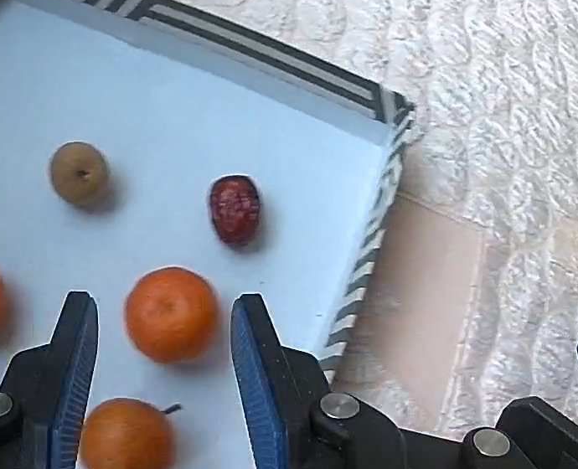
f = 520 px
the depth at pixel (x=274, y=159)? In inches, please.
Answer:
8.9 in
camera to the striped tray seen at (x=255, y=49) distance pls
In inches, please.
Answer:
8.4 in
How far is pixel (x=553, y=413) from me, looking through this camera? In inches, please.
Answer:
4.2 in
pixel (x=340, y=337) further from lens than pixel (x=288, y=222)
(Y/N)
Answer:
N
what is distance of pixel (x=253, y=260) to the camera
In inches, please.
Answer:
8.1 in
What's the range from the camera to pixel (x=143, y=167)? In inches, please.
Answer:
8.3 in
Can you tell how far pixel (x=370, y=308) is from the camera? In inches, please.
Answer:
8.4 in
